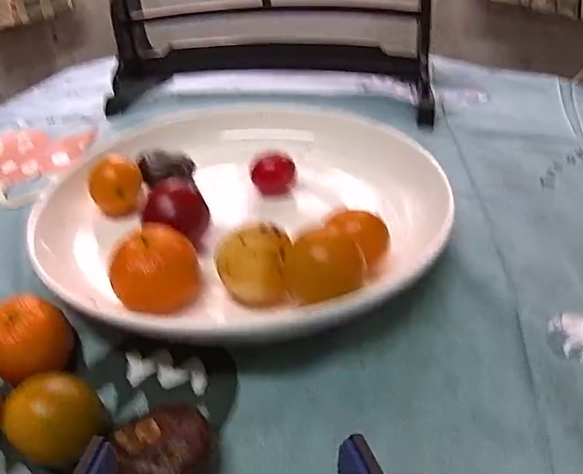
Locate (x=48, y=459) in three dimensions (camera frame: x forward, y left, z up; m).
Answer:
(0.141, 0.091, -0.081)

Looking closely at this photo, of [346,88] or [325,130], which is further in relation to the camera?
[346,88]

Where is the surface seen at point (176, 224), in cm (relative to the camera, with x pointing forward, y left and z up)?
(24.2, 6.1, 0.7)

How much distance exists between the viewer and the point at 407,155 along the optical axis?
0.311 m

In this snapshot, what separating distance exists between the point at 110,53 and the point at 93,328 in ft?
3.902

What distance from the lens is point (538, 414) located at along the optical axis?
0.169 m

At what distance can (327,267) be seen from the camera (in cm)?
19.1

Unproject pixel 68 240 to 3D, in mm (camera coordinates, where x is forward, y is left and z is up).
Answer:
(264, 137, 2)

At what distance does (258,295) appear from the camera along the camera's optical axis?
21.0 centimetres

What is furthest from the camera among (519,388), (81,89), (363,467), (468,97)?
(81,89)

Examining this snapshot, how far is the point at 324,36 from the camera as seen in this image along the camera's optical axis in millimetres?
1057

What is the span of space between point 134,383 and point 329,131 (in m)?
0.246

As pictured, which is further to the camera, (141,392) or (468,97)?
(468,97)

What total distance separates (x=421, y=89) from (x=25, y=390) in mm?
431

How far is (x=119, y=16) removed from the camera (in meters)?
0.480

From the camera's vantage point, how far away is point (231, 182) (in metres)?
0.330

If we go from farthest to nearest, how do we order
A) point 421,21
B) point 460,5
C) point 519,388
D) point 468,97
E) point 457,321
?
point 460,5 > point 468,97 > point 421,21 > point 457,321 > point 519,388

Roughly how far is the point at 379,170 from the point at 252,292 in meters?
0.157

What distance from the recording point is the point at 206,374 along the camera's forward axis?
19.6 centimetres

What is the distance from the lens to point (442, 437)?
165 mm

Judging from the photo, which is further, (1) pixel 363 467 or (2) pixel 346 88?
(2) pixel 346 88

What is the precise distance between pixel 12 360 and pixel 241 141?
0.821ft

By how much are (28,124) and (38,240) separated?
0.342 m
